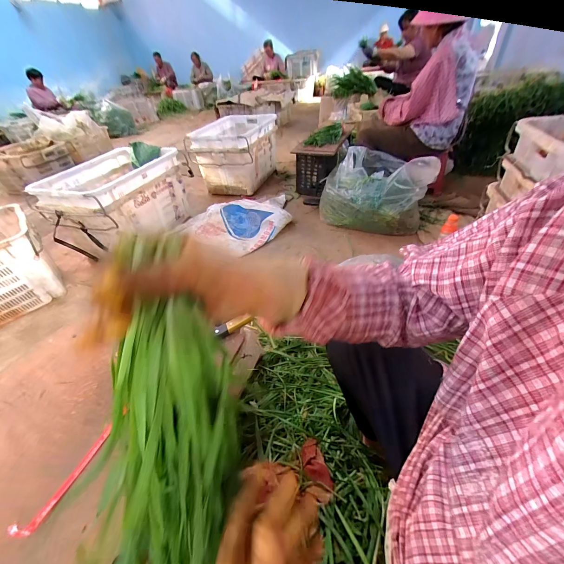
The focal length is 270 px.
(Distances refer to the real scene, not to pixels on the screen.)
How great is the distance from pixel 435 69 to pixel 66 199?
1.84 metres

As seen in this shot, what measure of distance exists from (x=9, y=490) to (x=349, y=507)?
1.752 feet

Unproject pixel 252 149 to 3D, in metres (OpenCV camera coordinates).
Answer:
(-0.193, -0.868, 1.746)

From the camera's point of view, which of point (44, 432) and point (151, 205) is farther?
point (151, 205)

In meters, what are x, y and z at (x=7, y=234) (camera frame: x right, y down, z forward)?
(-1.364, -0.237, 1.326)

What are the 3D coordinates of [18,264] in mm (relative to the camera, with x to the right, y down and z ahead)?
(-1072, -73, 1085)

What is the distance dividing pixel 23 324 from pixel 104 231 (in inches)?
20.37

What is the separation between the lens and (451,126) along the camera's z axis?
1.41 meters

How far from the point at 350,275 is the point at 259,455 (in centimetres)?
44.7

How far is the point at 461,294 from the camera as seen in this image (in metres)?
0.26

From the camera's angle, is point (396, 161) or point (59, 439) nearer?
point (59, 439)

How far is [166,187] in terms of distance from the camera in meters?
1.49

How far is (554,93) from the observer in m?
1.56

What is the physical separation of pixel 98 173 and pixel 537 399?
1.91m

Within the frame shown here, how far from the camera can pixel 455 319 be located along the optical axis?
0.29 m

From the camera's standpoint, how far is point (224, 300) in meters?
0.22

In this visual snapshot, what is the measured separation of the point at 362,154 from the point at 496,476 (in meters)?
1.53

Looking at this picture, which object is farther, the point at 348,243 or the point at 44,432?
the point at 348,243

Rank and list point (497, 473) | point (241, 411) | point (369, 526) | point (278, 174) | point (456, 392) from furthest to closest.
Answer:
1. point (278, 174)
2. point (241, 411)
3. point (369, 526)
4. point (456, 392)
5. point (497, 473)

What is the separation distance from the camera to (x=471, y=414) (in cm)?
22.7

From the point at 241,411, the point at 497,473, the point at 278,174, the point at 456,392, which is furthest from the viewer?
the point at 278,174

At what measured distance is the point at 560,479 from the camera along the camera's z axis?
13.3cm

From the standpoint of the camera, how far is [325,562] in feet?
1.33
